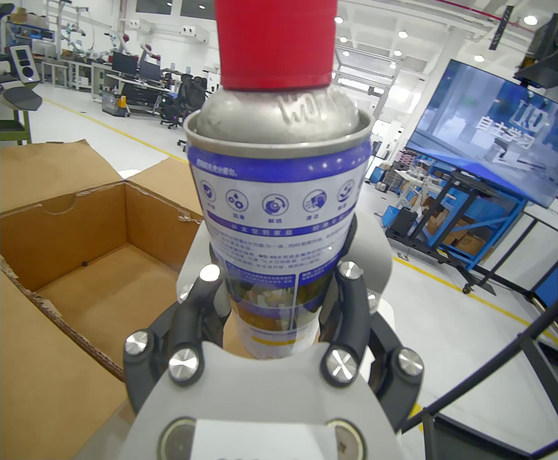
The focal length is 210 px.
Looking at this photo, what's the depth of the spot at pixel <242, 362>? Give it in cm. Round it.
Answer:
6
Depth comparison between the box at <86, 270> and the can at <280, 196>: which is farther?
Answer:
box
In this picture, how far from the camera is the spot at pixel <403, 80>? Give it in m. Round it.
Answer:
4.39
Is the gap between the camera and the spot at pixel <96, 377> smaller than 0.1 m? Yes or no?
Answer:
No.
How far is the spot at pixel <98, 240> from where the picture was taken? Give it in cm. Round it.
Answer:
40
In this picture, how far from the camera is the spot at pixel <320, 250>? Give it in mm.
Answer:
76
